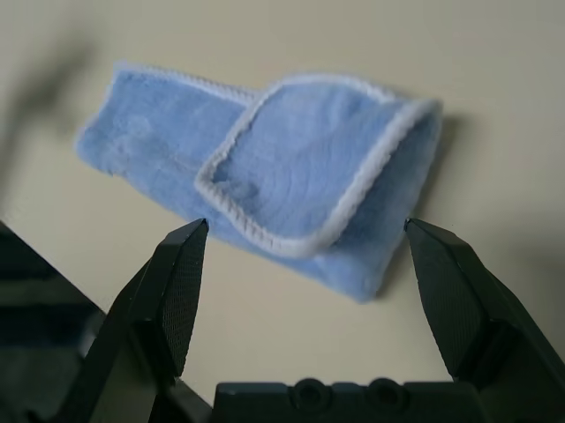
Roughly how much farther back than the point at (x=115, y=400) is the point at (x=342, y=66)? (Unit: metres) A rough figure will do. Answer in JSON.
Answer:
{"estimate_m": 0.18}
Tell me the distance from the viewpoint to the point at (x=101, y=139). (Unit: metres) A rough figure will do. Answer in JSON.
Answer:
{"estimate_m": 0.33}
How far into the scene is the point at (x=478, y=134), counting from the camera? (Unit: metres) A rough figure will do. Answer in JSON.
Answer:
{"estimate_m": 0.21}
How far does the camera sit from the point at (x=413, y=357)? (Unit: metres) A rough figure will do. Answer in JSON.
Answer:
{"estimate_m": 0.21}
Give me the depth of the point at (x=546, y=102). (Unit: metres) A rough figure will do. Answer in JSON.
Answer:
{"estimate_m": 0.19}
Now find how far the point at (x=101, y=139) is from the point at (x=115, y=400). (Unit: metres) A rough figure will do. Answer in JSON.
Answer:
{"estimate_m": 0.31}
distance camera the point at (x=494, y=196)
(Unit: metres) A rough figure will do. Answer in JSON.
Answer:
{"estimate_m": 0.20}
